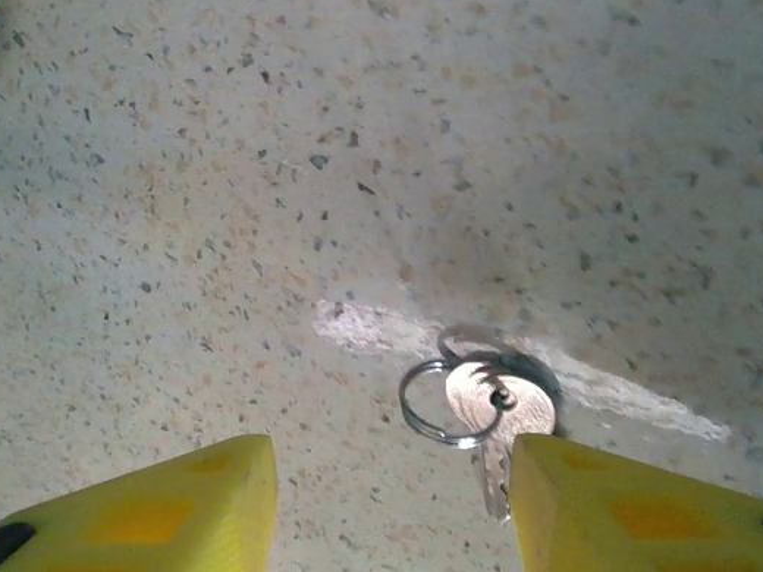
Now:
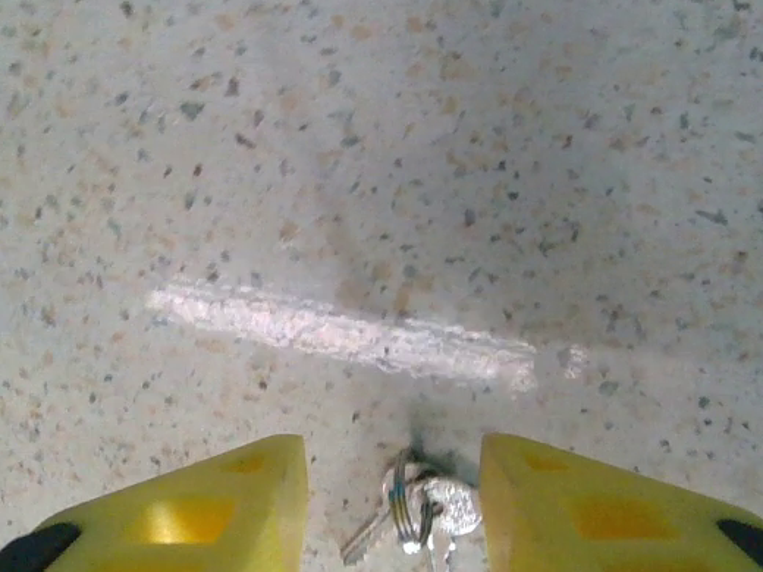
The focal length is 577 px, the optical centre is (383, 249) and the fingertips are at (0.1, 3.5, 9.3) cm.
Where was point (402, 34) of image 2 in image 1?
[508, 80]
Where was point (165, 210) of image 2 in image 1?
[298, 252]
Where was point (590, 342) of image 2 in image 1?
[731, 400]
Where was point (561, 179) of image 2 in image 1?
[686, 221]
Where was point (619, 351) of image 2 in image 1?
out of view
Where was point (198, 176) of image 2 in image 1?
[325, 221]
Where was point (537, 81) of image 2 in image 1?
[654, 118]
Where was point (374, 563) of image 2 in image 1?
out of view
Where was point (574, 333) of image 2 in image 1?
[711, 389]
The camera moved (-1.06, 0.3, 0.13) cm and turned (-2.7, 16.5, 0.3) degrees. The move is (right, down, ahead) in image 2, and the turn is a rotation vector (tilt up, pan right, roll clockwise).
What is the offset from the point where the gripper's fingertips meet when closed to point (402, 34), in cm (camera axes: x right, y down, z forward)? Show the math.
Same point in image 1: (508, 80)
Lens distortion: small
With the camera's turn undone = (508, 80) rotated by (2.7, -16.5, -0.3) degrees = (339, 53)
Disparity in x = 339 - 402 = -63 px
Pixels from centre = 339 - 383 = -44 px
Depth = (focal length * move right - pixels from centre * move ahead) / disparity = (577 * (-1.06) - (-44) * 0.13) / (-63) = (-611.62 - (-5.72)) / (-63) = -605.9 / (-63) = 9.6 cm
Right of the camera = (x - centre x) * depth / focal length = (402 - 383) * 9.6 / 577 = 0.3 cm
Down from the camera = (y - centre y) * depth / focal length = (34 - 249) * 9.6 / 577 = -3.6 cm
Offset = (right, down, depth) - fingertips = (0.3, -3.6, 9.6) - (0.1, 3.5, 9.3) = (0.2, -7.1, 0.3) cm
Between the fingers? no
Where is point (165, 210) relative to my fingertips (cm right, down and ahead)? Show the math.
Same point in image 1: (298, 252)
Lens distortion: small
With the camera's turn undone = (298, 252) rotated by (2.7, -16.5, -0.3) degrees = (115, 225)
Disparity in x = 115 - 165 = -50 px
Pixels from centre = 115 - 383 = -268 px
Depth = (focal length * move right - pixels from centre * move ahead) / disparity = (577 * (-1.06) - (-268) * 0.13) / (-50) = (-611.62 - (-34.84)) / (-50) = -576.78 / (-50) = 11.5 cm
Right of the camera = (x - centre x) * depth / focal length = (165 - 383) * 11.5 / 577 = -4.3 cm
Down from the camera = (y - centre y) * depth / focal length = (210 - 249) * 11.5 / 577 = -0.8 cm
Offset = (right, down, depth) - fingertips = (-4.3, -0.8, 11.5) - (0.1, 3.5, 9.3) = (-4.4, -4.3, 2.2) cm
Between the fingers? no
